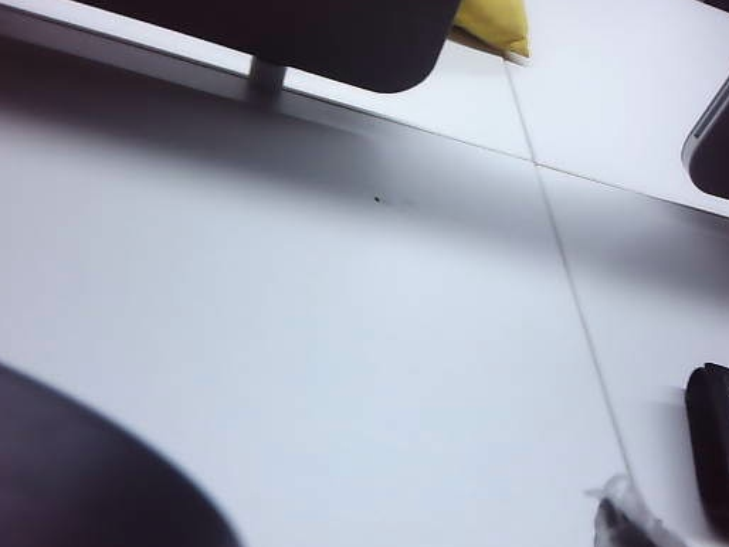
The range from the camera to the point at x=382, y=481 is 25 cm.
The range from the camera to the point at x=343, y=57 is 41 cm.
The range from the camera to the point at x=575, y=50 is 69 cm.
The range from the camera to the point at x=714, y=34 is 92 cm.
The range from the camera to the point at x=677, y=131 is 60 cm.
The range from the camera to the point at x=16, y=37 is 40 cm.
